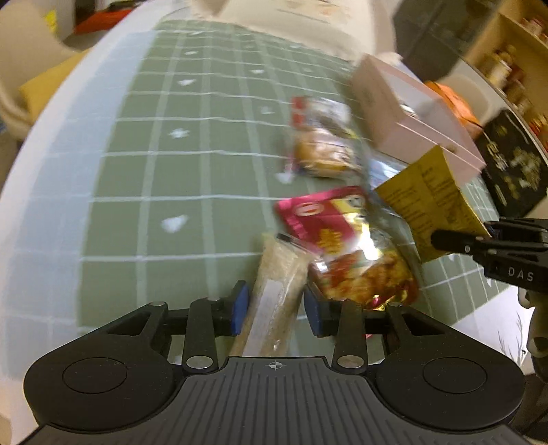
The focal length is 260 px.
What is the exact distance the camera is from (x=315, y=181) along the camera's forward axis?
236 millimetres

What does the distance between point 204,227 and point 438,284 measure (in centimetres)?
23.5

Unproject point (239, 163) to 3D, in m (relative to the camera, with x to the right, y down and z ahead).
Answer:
(-0.031, -0.055, 0.219)

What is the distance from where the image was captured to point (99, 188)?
0.17 m

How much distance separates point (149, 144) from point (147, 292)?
0.434 feet

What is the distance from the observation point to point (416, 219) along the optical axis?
8.23 inches

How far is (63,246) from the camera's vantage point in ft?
0.45

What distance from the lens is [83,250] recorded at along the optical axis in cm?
14.1

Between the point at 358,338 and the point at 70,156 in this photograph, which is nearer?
the point at 358,338

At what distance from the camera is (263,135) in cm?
24.8

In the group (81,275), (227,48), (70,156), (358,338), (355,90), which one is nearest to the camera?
(358,338)

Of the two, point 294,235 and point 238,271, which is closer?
point 238,271

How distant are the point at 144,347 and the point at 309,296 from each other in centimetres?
7.9

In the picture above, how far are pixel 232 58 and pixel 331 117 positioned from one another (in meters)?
0.18

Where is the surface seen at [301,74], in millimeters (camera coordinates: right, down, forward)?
(42, -240, 352)

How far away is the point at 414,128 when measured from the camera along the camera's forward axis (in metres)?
0.26

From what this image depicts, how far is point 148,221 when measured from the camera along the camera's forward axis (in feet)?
0.55
